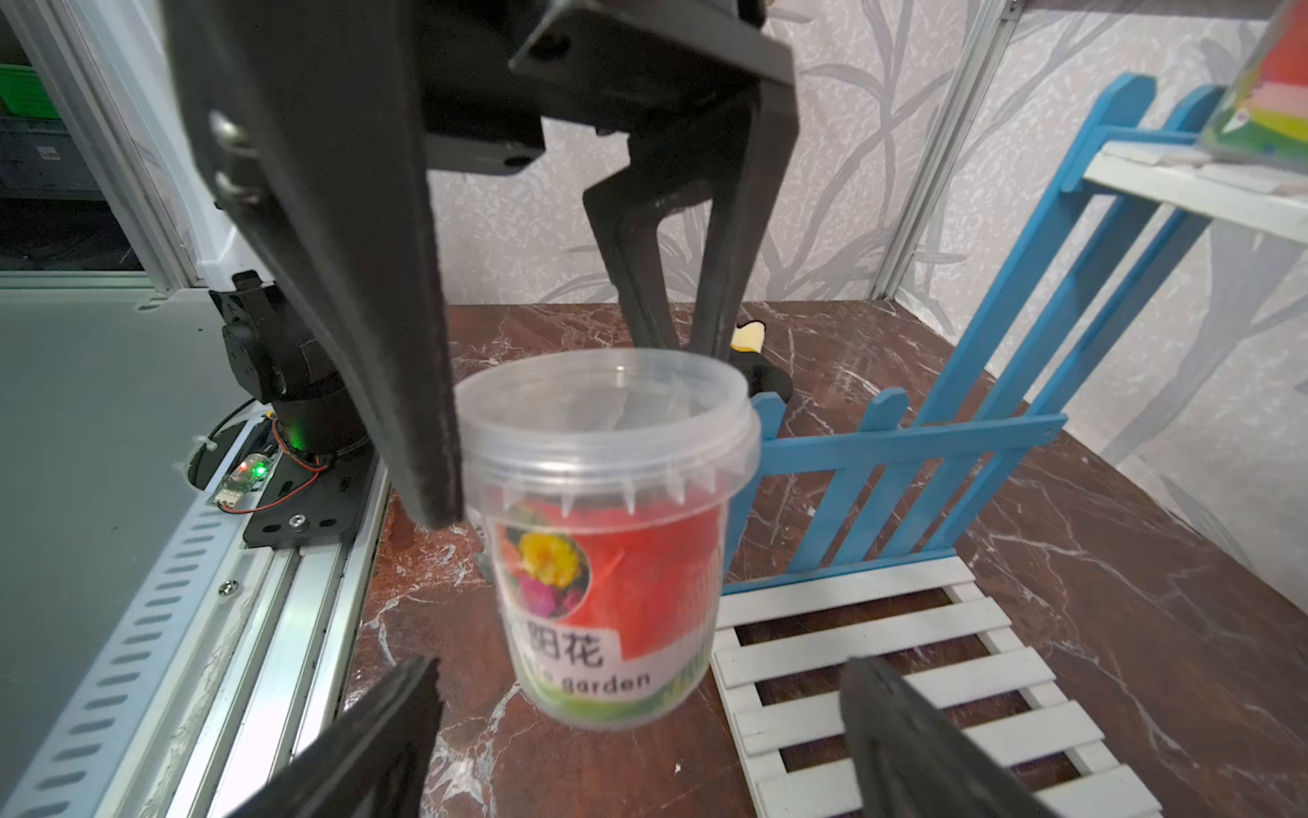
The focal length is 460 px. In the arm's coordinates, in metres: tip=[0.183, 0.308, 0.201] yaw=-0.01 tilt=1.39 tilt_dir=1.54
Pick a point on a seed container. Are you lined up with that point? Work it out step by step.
Seed container: at (608, 538)
Spot straight below the gripper: (642, 674)
Gap right in the image ≈ -0.009 m
Gap up in the image ≈ 0.006 m
Image right, in the arm's axes = (cos(yaw), sin(yaw)) = (cos(-0.01), sin(-0.01)) = (1.000, -0.010)
Image up, in the arm's axes = (-sin(yaw), cos(yaw)) = (0.010, 1.000)
Move = gap right * image right + gap up * image up = -0.009 * (1.000, -0.010) + 0.006 * (0.010, 1.000) = (-0.009, 0.006) m
Goal = tip + move = (0.183, 0.308) + (-0.009, 0.006) = (0.174, 0.314) m
Distance to move = sqrt((-0.009)^2 + 0.006^2) = 0.011 m
Lined up (within 0.02 m)? 0.011 < 0.02, so yes
